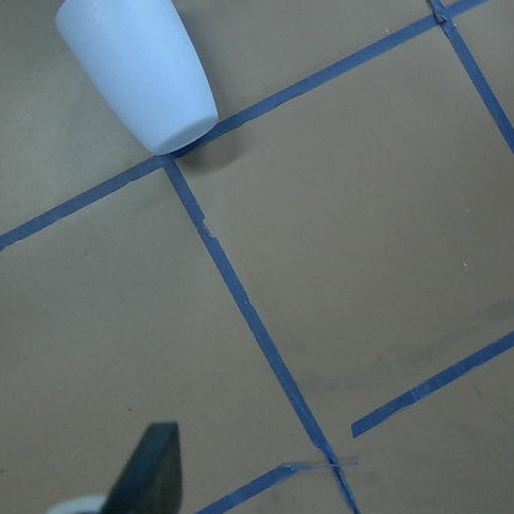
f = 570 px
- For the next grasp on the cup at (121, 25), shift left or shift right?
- left
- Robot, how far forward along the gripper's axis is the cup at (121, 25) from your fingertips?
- 8.6 inches
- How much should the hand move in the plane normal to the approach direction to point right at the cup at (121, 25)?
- 5.1 inches left; 6.4 inches up
